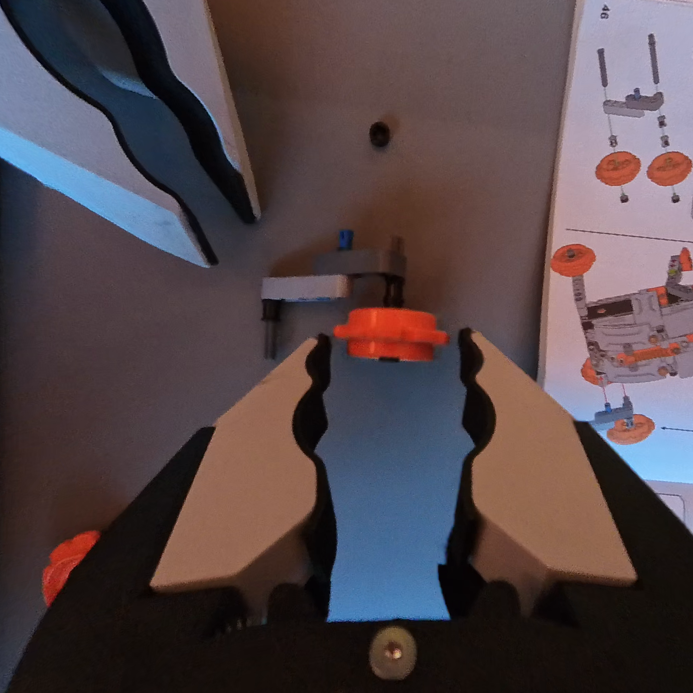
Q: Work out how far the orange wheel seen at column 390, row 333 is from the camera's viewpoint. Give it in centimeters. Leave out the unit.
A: 12.4
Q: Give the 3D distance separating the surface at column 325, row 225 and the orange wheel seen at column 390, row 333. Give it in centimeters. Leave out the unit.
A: 6.0
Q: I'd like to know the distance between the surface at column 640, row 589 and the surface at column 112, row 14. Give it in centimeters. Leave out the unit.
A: 17.9
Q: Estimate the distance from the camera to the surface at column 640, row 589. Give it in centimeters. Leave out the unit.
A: 5.3
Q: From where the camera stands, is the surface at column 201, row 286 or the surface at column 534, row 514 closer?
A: surface at column 534, row 514
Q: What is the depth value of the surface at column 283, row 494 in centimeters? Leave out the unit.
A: 7.6
